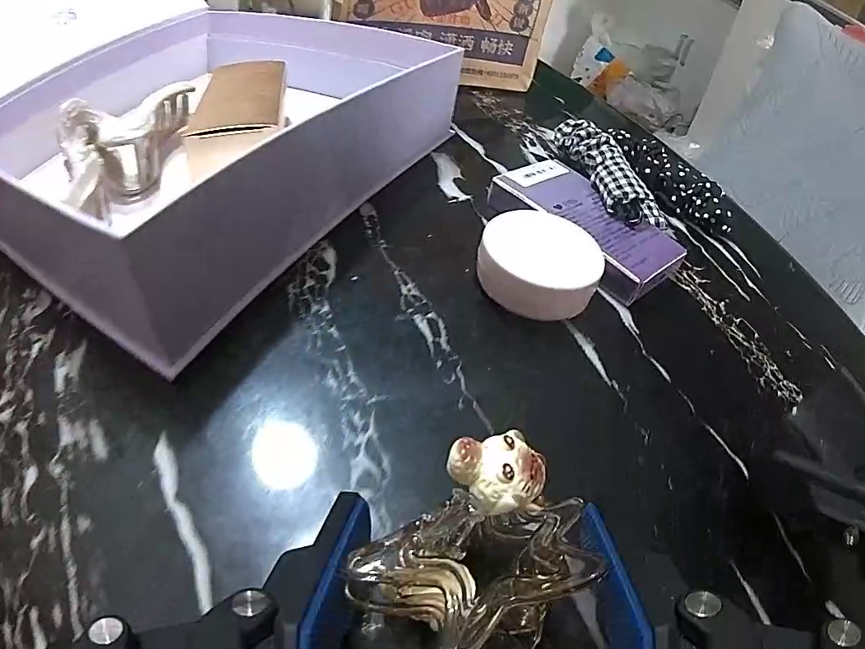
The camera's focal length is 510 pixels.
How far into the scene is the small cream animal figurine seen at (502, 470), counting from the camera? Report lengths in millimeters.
105 millimeters
